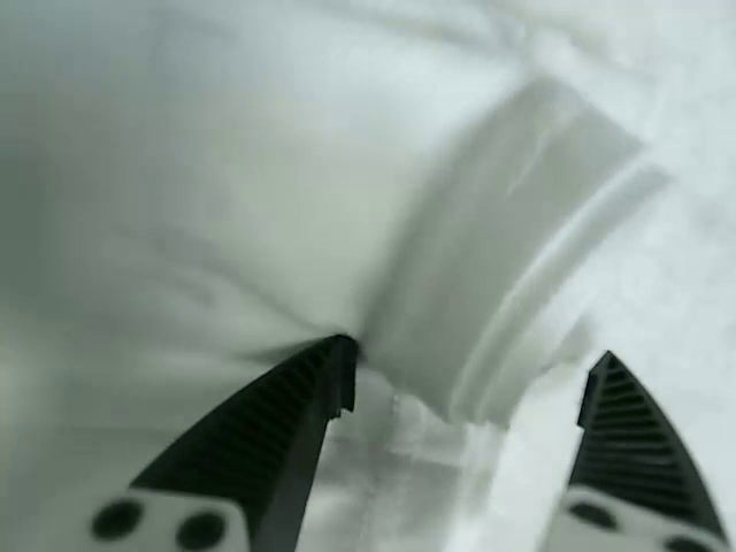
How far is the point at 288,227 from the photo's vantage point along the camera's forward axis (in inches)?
4.52

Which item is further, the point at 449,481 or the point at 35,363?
the point at 449,481

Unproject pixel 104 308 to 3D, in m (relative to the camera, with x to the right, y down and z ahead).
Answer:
(-0.064, 0.007, 0.120)

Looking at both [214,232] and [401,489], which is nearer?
[214,232]

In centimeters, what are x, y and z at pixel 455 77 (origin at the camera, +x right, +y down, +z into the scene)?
(1.5, -4.1, 10.7)

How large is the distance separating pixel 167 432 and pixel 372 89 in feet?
0.334

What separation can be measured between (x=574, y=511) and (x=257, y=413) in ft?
0.188

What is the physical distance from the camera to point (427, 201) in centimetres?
12.1

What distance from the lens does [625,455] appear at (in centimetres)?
9.1

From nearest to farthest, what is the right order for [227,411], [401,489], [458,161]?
1. [227,411]
2. [458,161]
3. [401,489]

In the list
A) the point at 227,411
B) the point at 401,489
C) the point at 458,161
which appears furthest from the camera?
the point at 401,489

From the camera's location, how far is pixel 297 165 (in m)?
0.108

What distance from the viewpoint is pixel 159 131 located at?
103mm

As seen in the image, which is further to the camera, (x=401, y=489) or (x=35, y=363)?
(x=401, y=489)

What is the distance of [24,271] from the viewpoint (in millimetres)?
114

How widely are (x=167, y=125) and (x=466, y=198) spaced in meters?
0.066

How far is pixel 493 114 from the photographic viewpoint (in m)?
0.116

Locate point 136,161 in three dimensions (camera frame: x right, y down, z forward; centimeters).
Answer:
(-4.9, -2.3, 10.5)

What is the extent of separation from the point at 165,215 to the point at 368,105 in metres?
0.049

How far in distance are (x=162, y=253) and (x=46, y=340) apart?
0.037 metres

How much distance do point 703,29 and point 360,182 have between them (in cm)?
7.5

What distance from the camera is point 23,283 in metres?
0.115

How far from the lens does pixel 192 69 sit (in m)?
0.098
